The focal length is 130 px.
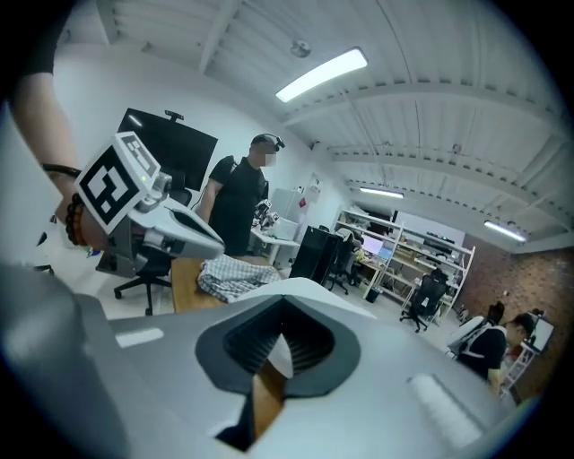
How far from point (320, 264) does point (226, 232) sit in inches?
57.19

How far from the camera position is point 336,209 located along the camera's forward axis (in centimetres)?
435.9

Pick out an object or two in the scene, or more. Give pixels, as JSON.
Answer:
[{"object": "pillowcase", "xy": [236, 273]}]

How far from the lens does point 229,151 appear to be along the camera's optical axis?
2.037 metres

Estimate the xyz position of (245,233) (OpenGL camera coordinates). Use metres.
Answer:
(-0.348, -0.042, -1.131)

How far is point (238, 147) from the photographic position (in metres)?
2.113

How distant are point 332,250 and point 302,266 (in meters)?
0.544

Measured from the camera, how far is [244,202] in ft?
3.449

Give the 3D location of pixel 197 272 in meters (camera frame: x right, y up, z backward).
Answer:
(-0.377, -0.185, -0.508)

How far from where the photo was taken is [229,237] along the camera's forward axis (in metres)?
1.052

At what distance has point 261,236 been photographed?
160.9 centimetres

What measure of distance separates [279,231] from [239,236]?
0.688 meters

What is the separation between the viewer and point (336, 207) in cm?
432.8

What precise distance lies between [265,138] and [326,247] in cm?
160.7

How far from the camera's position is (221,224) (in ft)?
3.323
